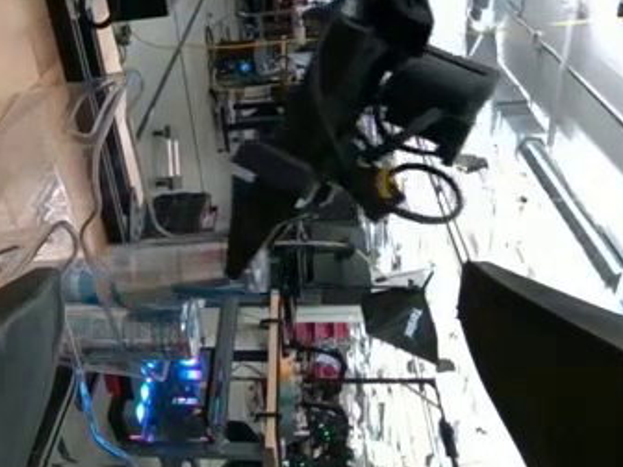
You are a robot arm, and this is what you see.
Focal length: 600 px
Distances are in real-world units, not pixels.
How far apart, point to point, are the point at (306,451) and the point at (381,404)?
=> 53 cm.
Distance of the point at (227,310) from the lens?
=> 344 cm.
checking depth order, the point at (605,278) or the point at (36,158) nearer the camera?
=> The point at (36,158).
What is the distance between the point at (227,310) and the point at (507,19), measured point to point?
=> 261 cm.
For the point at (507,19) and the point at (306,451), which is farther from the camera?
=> The point at (507,19).
